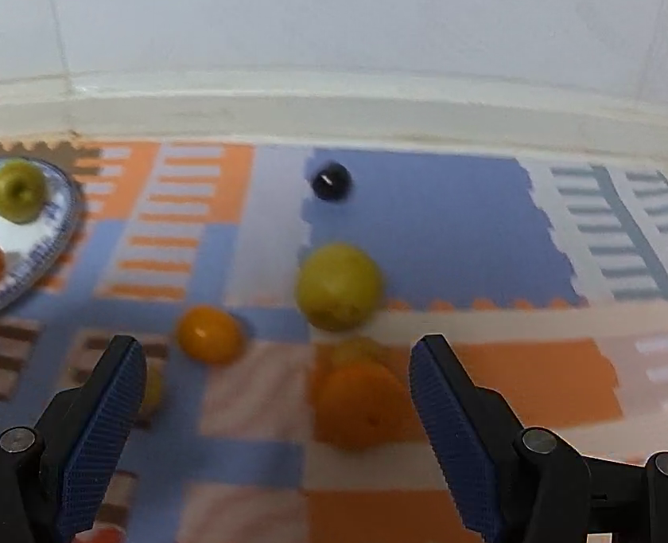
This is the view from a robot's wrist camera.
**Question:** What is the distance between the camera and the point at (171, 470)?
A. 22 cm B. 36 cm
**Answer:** A. 22 cm

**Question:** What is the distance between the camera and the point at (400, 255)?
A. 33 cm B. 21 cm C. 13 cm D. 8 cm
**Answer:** A. 33 cm

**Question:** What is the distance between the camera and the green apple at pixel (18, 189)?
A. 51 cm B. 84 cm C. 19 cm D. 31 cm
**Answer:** D. 31 cm

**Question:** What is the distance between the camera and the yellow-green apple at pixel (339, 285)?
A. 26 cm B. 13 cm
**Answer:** A. 26 cm

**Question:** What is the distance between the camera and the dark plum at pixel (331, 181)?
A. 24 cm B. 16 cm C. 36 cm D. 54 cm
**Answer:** C. 36 cm

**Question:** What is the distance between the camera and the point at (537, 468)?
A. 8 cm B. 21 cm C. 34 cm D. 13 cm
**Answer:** A. 8 cm

